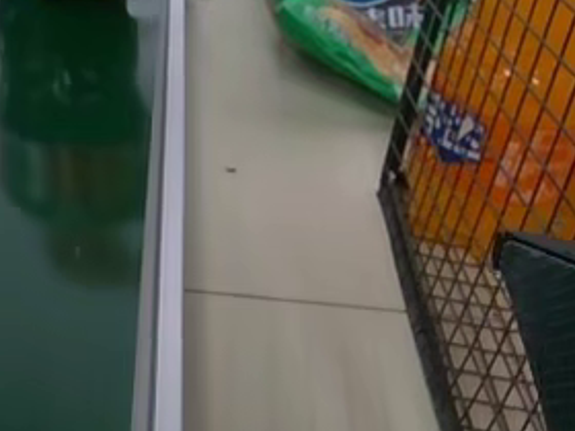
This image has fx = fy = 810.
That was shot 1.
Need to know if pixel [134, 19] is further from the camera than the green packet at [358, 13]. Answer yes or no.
no
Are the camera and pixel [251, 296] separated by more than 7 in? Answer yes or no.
yes
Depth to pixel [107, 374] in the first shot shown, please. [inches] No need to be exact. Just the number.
6
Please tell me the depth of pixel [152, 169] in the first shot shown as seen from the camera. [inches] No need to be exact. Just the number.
9
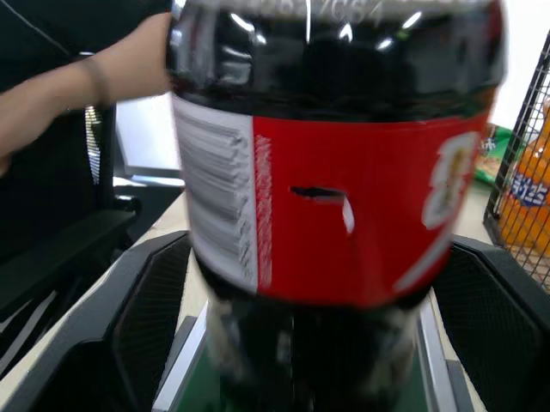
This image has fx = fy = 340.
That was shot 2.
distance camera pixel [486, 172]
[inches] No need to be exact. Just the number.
15
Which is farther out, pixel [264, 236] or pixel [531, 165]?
pixel [531, 165]
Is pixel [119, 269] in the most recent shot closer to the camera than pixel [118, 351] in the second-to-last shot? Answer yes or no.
yes
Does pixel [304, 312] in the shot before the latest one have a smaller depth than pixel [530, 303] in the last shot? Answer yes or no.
no
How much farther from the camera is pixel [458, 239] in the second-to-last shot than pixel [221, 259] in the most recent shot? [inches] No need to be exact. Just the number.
10
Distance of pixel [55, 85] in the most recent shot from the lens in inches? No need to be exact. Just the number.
14
